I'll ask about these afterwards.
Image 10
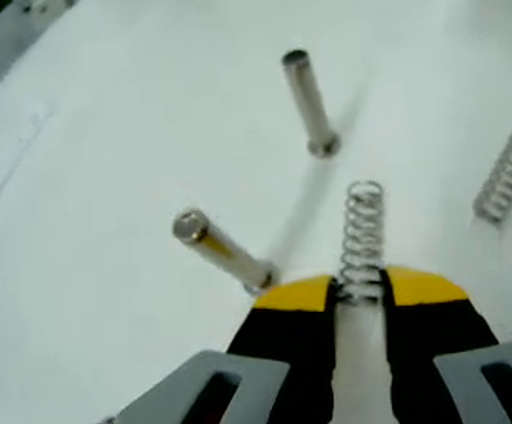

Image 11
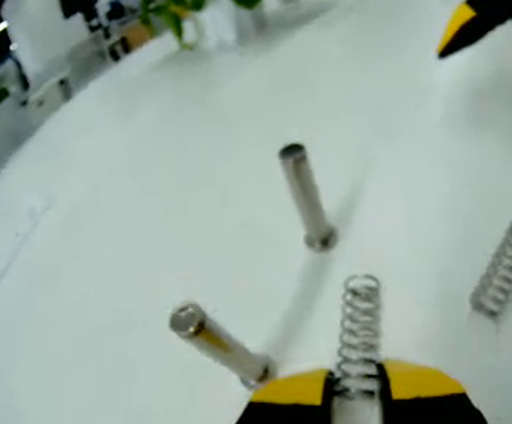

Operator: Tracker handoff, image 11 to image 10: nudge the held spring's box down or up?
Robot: up
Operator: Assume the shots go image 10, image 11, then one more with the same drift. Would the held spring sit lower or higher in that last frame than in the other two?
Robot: lower
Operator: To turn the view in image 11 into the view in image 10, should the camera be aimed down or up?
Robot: down
